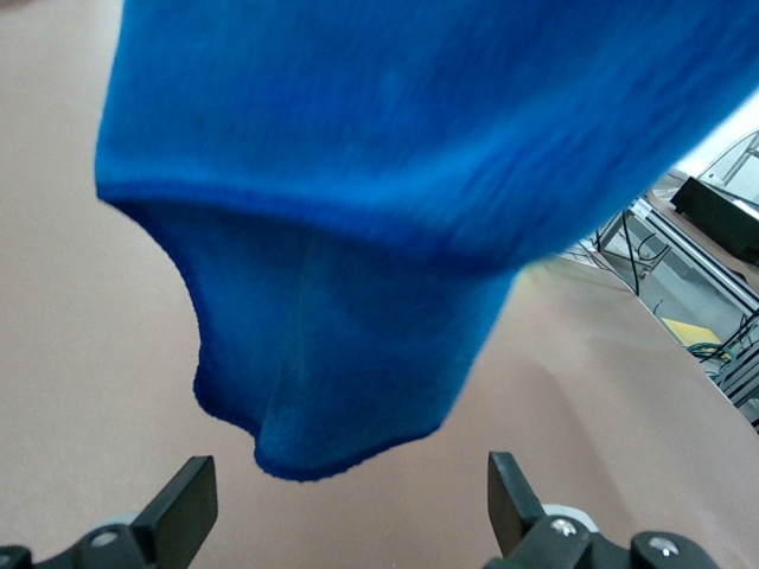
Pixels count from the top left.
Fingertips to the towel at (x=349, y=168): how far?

Looks like 103 mm.

